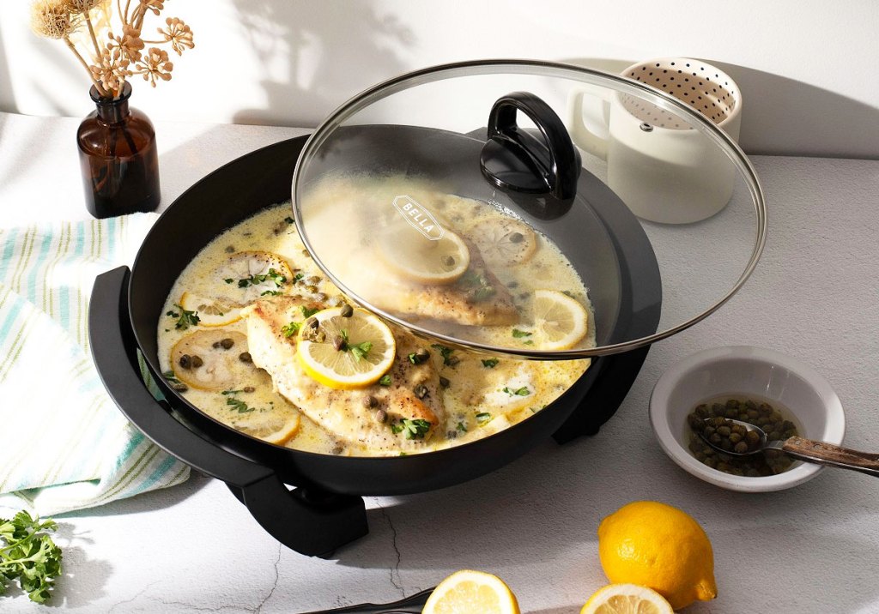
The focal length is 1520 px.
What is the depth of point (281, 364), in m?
0.97
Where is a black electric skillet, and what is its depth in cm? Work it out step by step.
Position in the image: (330, 474)
Opposite edges: (93, 356), (633, 373)
Apparent size = √((633 - 93)² + (373 - 356)²) = 540 px
Real size ≈ 33.4 cm
Depth = focal length · real size / apparent size = 1520 · 33.4 / 540 = 94.0 cm
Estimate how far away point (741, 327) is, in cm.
111.8
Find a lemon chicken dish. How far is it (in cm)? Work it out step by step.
Position in the image: (358, 356)
Opposite edges: (160, 346), (590, 324)
Apparent size = √((590 - 160)² + (346 - 324)²) = 431 px
Real size ≈ 27.3 cm
Depth = focal length · real size / apparent size = 1520 · 27.3 / 431 = 96.3 cm
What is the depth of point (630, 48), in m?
1.19
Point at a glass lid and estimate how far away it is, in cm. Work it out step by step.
Position in the image: (532, 207)
Opposite edges: (293, 196), (764, 214)
Apparent size = √((764 - 293)² + (214 - 196)²) = 471 px
Real size ≈ 28.9 cm
Depth = focal length · real size / apparent size = 1520 · 28.9 / 471 = 93.3 cm
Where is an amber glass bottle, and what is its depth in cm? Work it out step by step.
Position in the image: (118, 158)
Opposite edges: (112, 99), (124, 213)
Apparent size = √((124 - 112)² + (213 - 99)²) = 115 px
Real size ≈ 8.7 cm
Depth = focal length · real size / apparent size = 1520 · 8.7 / 115 = 115.0 cm
